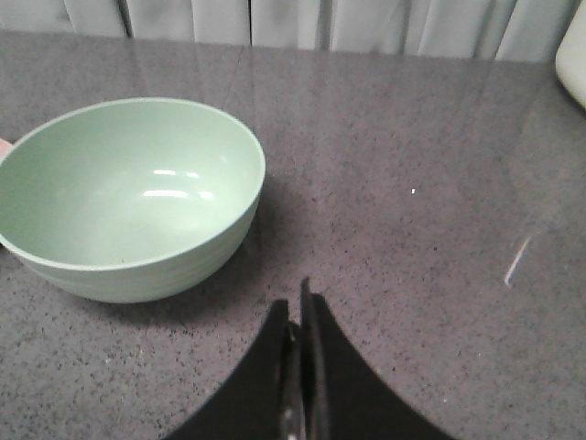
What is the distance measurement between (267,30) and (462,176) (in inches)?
15.30

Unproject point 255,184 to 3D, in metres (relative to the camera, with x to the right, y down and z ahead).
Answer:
(-0.026, -0.019, 0.342)

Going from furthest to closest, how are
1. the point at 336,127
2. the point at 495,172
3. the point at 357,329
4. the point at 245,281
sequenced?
1. the point at 336,127
2. the point at 495,172
3. the point at 245,281
4. the point at 357,329

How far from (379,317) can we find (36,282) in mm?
279

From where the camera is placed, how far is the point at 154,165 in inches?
16.92

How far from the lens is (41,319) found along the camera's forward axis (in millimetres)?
347

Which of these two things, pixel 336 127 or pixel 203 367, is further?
pixel 336 127

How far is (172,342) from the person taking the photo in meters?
0.338

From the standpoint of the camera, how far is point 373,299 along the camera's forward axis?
0.372m

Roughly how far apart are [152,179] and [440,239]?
10.92 inches

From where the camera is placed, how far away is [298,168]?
1.601 feet

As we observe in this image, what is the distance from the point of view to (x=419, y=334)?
351 millimetres

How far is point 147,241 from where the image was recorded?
0.395 metres

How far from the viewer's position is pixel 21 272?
14.84 inches

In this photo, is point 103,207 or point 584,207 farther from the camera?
point 584,207

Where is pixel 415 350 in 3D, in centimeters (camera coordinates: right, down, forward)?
(9.4, 10.6, 34.1)

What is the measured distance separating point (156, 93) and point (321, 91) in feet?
0.710

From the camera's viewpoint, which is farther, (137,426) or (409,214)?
(409,214)

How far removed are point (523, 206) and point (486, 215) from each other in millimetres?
44

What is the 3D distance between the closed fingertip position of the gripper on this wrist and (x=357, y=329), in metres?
0.248

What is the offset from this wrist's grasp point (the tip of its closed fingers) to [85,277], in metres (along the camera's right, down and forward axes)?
(-0.126, 0.009, 0.156)

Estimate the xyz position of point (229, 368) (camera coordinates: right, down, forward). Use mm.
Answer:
(-44, 115, 325)

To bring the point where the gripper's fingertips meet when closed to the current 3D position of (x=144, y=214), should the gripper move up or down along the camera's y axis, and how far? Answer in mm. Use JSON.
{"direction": "up", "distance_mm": 28}

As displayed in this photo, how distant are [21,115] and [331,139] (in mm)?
366

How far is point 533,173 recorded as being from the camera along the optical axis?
495 millimetres

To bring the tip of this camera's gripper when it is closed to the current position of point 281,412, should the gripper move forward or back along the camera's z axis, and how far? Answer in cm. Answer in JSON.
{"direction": "back", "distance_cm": 4.7}

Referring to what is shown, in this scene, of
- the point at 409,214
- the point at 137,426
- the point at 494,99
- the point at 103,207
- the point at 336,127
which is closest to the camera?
the point at 137,426
